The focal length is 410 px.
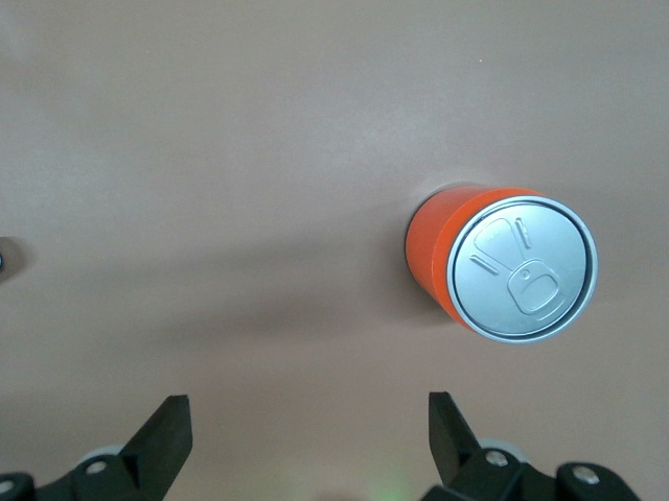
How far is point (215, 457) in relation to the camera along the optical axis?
0.698 meters

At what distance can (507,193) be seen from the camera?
435 mm

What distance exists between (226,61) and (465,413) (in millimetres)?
679

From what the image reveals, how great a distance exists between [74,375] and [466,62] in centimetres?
79.7

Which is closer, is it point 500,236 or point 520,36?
point 500,236

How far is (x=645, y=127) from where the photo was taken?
602mm

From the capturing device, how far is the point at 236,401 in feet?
2.227

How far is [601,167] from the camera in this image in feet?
2.007

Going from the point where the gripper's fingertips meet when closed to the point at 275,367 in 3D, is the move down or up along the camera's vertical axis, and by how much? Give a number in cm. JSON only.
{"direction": "down", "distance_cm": 13.2}

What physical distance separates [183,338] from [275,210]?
10.29 inches

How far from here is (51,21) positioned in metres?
0.574

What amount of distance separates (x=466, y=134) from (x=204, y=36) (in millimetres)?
409

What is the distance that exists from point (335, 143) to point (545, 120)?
1.037 feet

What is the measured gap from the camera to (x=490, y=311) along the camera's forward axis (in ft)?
1.457

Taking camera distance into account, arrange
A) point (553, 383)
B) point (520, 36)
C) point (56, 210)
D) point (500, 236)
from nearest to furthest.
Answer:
point (500, 236) < point (520, 36) < point (56, 210) < point (553, 383)

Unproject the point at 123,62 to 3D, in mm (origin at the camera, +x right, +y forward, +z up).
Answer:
(-311, 584, 278)

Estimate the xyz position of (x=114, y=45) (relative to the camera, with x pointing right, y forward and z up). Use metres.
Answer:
(-0.322, 0.580, 0.300)

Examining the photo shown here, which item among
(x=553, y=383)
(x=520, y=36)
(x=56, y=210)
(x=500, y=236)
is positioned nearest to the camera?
(x=500, y=236)

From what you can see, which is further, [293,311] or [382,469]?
[382,469]

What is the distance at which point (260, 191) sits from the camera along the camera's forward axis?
61.8 cm

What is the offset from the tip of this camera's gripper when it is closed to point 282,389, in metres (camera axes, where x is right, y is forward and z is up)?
(-0.080, 0.511, -0.171)

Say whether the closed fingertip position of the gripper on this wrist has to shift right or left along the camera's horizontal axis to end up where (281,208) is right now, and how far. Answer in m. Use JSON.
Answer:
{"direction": "left", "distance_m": 0.074}

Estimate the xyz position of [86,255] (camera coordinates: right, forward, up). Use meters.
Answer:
(-0.396, 0.634, -0.005)

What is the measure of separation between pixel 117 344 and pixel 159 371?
0.080m

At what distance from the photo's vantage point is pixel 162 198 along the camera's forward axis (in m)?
0.619

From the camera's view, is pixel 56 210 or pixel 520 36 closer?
pixel 520 36

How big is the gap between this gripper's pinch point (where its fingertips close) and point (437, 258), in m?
0.329
